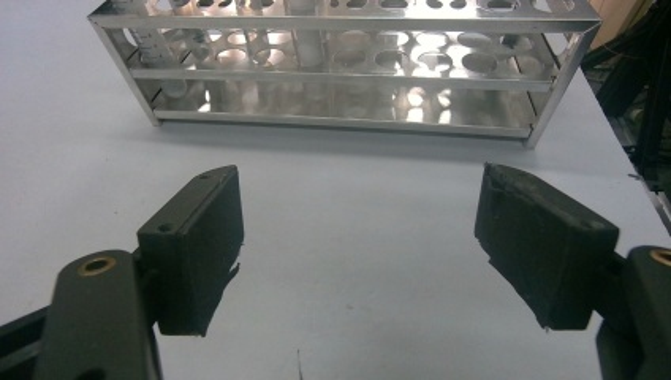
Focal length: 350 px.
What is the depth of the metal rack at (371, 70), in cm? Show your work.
Real span ≈ 24.2 cm
Edge pixels: (122, 73), (573, 73)
Span in the image = 573 - 122 = 451 px
Depth = focal length · real span / span in the image = 350 · 24.2 / 451 = 18.8 cm
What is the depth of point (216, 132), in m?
0.224
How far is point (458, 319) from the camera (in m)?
0.141
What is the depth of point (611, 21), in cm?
133.6
